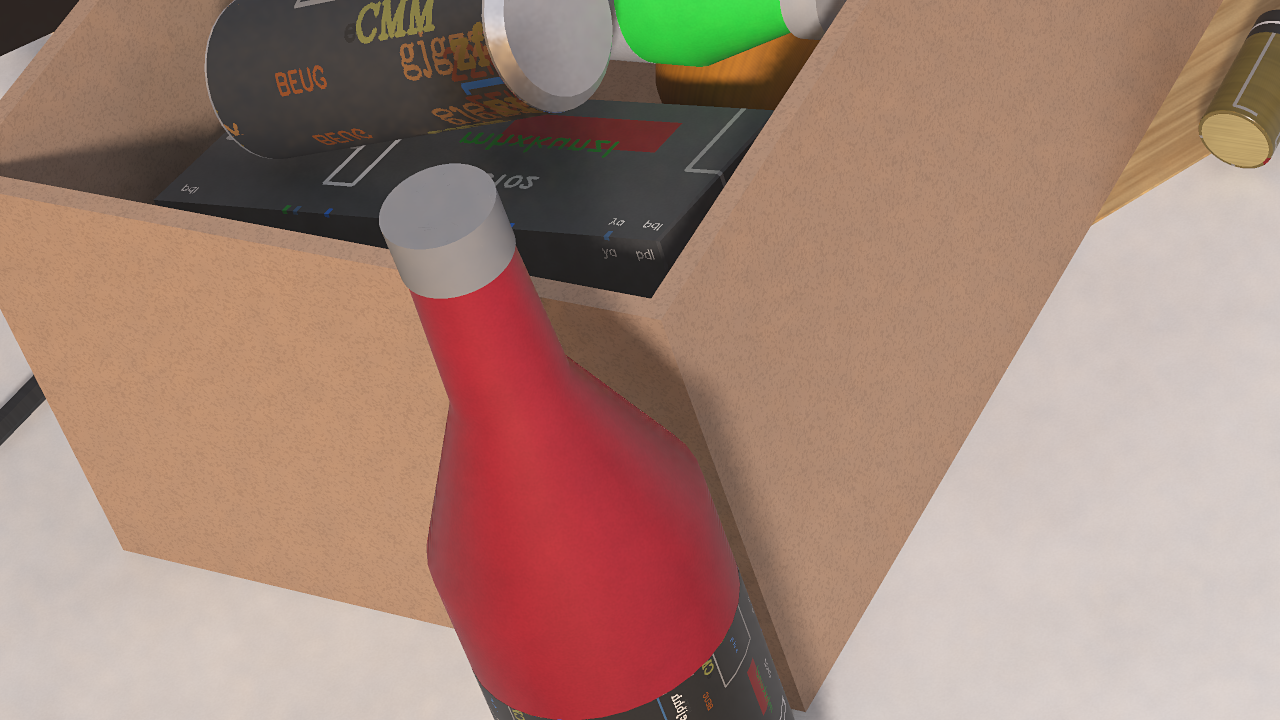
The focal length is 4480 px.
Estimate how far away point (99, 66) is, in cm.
141.8
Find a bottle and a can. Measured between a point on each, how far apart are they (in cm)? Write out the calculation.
Bottle: at (563, 499), depth ≈ 113.4 cm
Can: at (396, 67), depth ≈ 133.3 cm
Gap across the image ≈ 13.3 cm
Depth gap = 133.3 - 113.4 = 19.9 cm
Total distance = √(gap across the image² + depth gap²) = √(13.3² + 19.9²) = 23.9 cm
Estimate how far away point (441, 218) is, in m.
1.091
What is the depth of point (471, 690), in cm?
139.8
